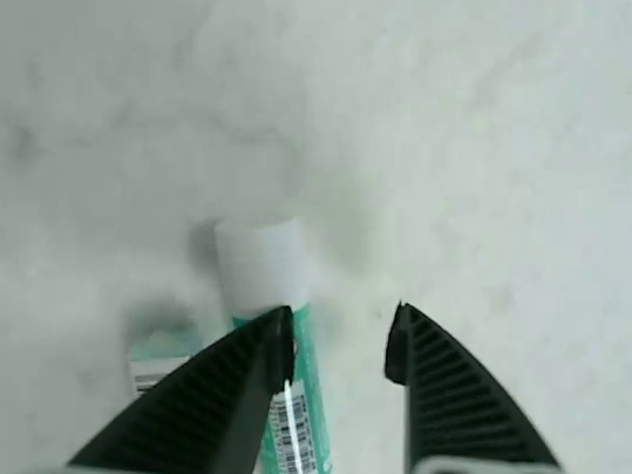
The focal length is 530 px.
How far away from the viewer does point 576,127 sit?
0.149m

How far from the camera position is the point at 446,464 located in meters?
0.078

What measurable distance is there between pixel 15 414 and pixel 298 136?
0.372 ft

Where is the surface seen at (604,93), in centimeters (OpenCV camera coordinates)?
(8.0, -4.0, 14.8)

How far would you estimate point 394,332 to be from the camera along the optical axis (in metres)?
0.123

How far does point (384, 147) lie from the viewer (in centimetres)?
14.3

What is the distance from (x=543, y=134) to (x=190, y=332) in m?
0.114

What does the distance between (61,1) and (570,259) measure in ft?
0.502

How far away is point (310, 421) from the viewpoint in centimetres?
13.9

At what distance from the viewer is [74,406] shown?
0.501ft

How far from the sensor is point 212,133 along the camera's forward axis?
0.444 feet

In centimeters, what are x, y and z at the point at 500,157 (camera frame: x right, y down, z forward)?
(5.1, -2.2, 14.9)

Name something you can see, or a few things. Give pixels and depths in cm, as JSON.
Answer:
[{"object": "small green-and-white eraser", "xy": [162, 357], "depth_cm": 13.9}, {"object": "green glue stick", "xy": [292, 427], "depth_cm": 13.8}]

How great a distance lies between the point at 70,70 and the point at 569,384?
0.563ft

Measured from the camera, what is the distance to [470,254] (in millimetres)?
154
